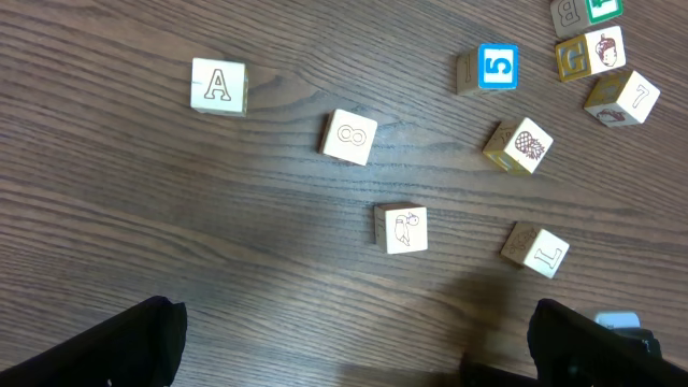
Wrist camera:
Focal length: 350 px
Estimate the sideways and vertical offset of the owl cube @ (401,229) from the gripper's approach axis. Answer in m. The gripper should go 0.039 meters to the right and 0.055 meters down.
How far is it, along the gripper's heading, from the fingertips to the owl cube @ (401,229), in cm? Estimated 13.4 centimeters.
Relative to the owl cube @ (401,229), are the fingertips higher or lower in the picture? The fingertips are lower in the picture.
